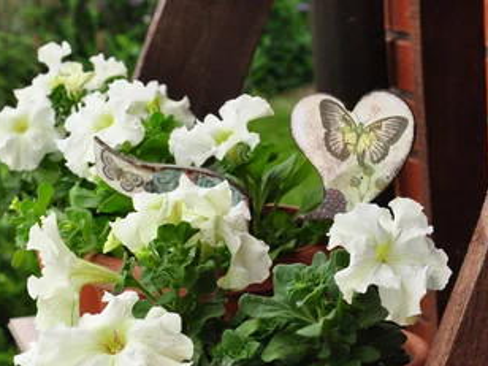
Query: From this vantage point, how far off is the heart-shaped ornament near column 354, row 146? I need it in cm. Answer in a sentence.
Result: Along the camera's viewing axis, the heart-shaped ornament near column 354, row 146 is 147.1 cm out.
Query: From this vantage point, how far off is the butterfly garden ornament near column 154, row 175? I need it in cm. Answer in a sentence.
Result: Along the camera's viewing axis, the butterfly garden ornament near column 154, row 175 is 150.7 cm out.
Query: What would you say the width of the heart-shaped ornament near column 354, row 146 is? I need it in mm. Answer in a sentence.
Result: To fit around the heart-shaped ornament near column 354, row 146, the fingers should spread 94 mm.
